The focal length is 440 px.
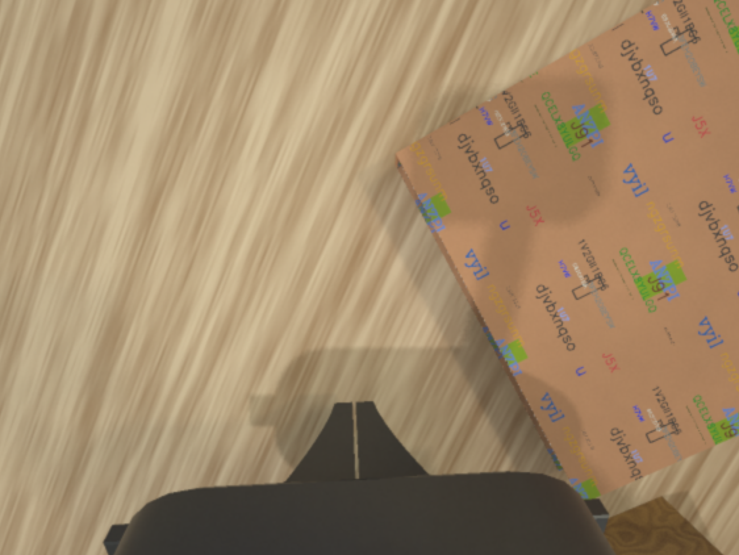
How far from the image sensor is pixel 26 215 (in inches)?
7.42

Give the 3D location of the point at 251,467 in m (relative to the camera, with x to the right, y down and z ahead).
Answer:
(-0.053, 0.086, 0.193)

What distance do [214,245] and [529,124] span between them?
130 millimetres

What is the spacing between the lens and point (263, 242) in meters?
0.184

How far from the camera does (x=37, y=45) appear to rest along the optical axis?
18.2 cm

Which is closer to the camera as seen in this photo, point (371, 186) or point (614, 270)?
point (614, 270)

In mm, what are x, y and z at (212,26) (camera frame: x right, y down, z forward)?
(-63, -100, 177)

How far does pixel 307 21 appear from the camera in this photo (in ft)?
0.576

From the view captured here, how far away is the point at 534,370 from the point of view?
158 mm

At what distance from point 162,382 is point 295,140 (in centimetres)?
12.1

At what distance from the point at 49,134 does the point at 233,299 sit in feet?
0.342

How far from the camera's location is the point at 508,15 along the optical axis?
0.563ft

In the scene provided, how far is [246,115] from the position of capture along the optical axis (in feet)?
0.590

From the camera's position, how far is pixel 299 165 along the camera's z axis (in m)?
0.180

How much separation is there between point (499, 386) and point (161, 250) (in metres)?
0.155

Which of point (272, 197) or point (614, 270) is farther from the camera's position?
point (272, 197)

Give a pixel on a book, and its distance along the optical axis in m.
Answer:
[626, 232], 0.153 m

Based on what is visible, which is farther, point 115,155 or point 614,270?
point 115,155
